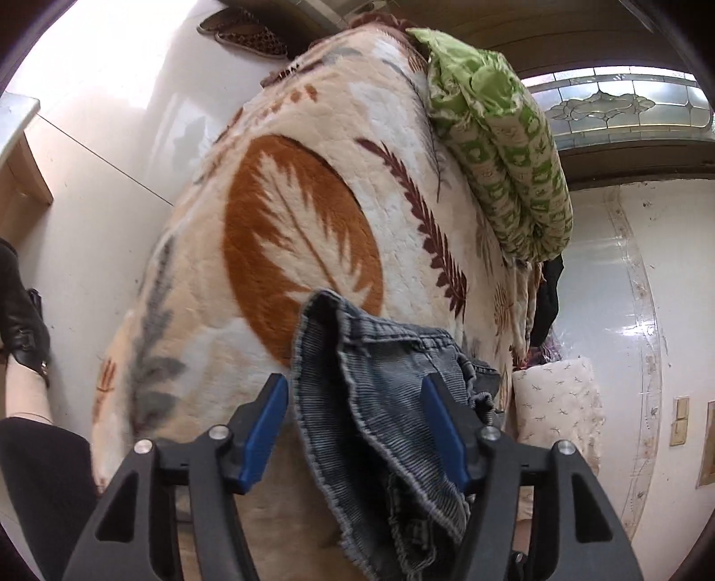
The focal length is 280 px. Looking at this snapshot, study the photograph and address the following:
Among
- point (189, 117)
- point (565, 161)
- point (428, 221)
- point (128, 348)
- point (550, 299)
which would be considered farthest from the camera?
point (565, 161)

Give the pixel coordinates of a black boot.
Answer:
[23, 322]

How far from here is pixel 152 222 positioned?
1.310ft

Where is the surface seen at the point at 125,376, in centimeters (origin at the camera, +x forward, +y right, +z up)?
(9.7, -11.1, -3.4)

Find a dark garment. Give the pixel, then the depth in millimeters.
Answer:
[550,295], 638 millimeters

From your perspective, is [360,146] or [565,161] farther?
[565,161]

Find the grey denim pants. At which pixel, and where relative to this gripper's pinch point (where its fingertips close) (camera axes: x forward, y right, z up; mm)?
(380, 402), offset (-16, 12, -7)

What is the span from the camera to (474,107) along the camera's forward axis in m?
0.24

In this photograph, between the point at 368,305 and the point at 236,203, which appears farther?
the point at 368,305

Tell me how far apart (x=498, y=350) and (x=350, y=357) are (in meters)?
0.44

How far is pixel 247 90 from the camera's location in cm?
54.5

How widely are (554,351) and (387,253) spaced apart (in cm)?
71.9

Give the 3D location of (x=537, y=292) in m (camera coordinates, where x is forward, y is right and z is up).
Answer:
(0.640, 0.512, 0.038)

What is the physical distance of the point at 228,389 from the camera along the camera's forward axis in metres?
0.12

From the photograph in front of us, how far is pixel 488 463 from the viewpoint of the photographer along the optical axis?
0.06 metres

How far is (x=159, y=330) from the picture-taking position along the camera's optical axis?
11.0cm

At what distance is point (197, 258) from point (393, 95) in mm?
281

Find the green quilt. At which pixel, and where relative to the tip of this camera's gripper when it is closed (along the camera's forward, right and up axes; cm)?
(505, 161), offset (17.3, 21.4, 23.9)

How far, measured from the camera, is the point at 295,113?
17.3 centimetres

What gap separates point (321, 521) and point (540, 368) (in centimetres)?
65.0

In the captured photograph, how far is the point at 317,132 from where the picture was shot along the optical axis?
17.5 centimetres
